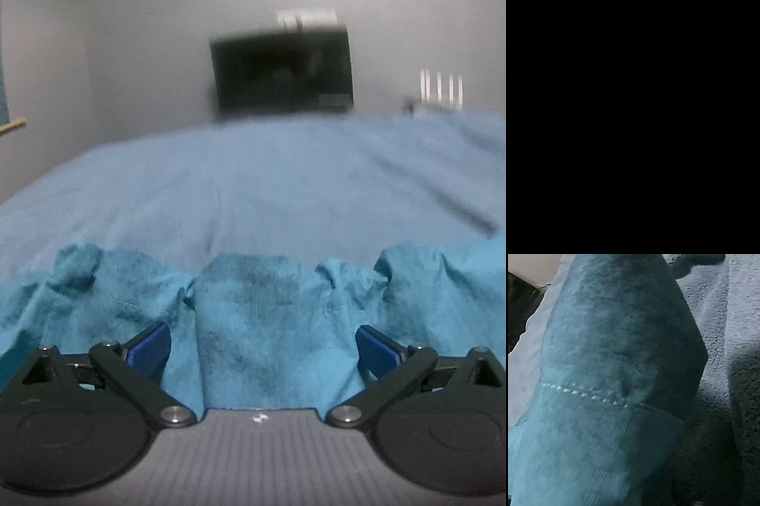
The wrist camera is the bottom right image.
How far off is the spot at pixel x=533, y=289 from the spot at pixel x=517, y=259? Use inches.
9.8 inches
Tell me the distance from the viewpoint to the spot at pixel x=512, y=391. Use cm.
That's 68.5 centimetres.
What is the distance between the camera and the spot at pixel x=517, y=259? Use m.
Maybe 1.614 metres.
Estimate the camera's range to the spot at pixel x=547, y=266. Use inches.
I'd say 66.2 inches.
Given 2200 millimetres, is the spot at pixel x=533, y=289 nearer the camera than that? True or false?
true
